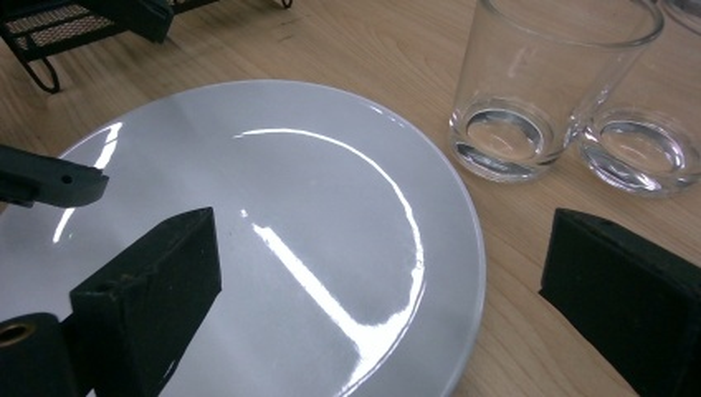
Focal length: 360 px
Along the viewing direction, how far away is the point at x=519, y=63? around 145 mm
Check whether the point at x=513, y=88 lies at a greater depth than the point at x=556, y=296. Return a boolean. true
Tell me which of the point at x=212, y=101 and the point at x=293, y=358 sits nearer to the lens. the point at x=293, y=358
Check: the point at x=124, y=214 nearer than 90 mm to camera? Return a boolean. false
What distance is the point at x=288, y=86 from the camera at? around 211 mm
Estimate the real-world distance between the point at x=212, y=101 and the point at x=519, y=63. around 160 mm
